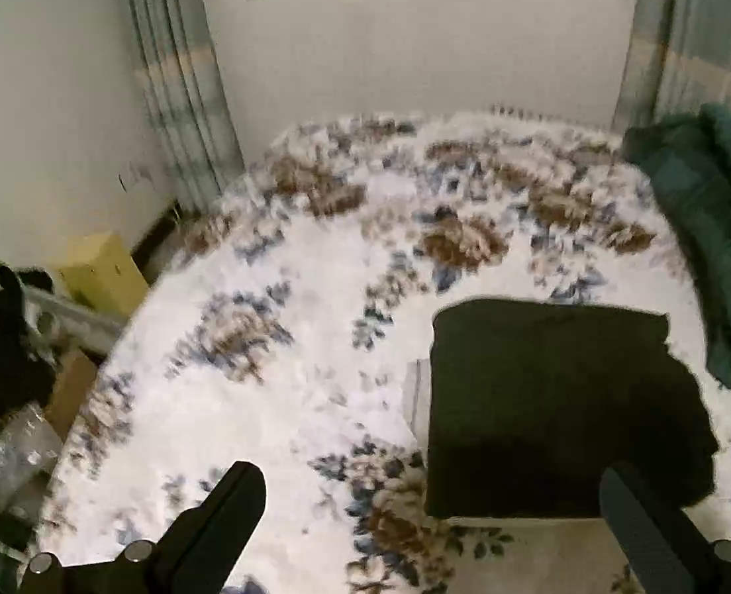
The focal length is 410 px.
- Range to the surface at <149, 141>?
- It's about 154.3 centimeters away.
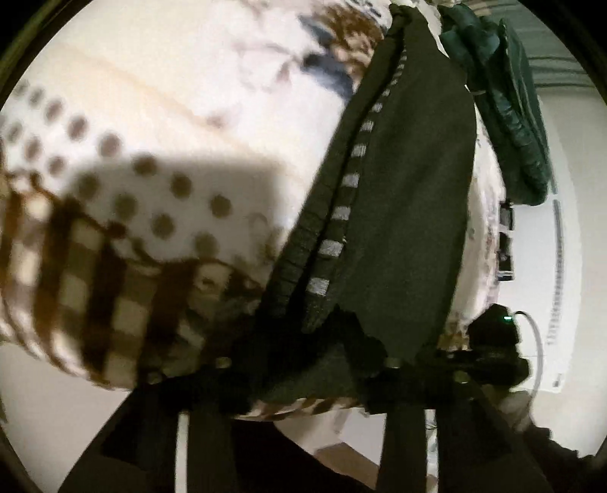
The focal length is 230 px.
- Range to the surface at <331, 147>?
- It's about 12.2 centimeters away.
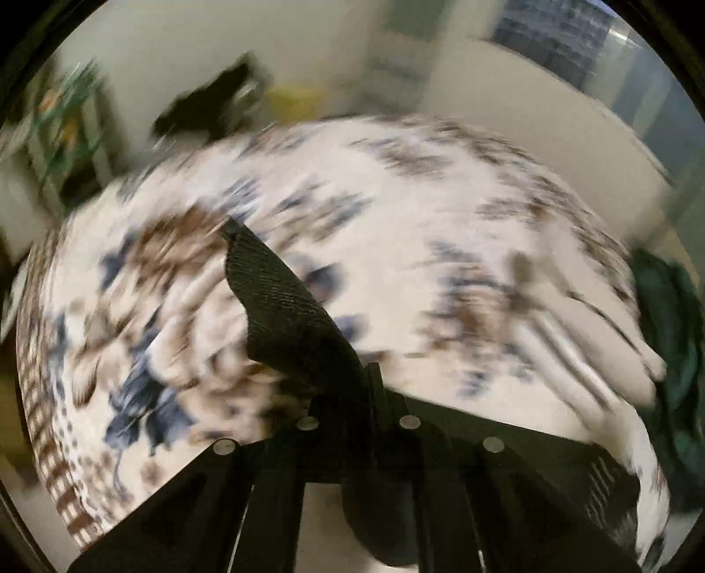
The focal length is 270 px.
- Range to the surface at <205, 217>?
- It's about 31.7 centimeters away.
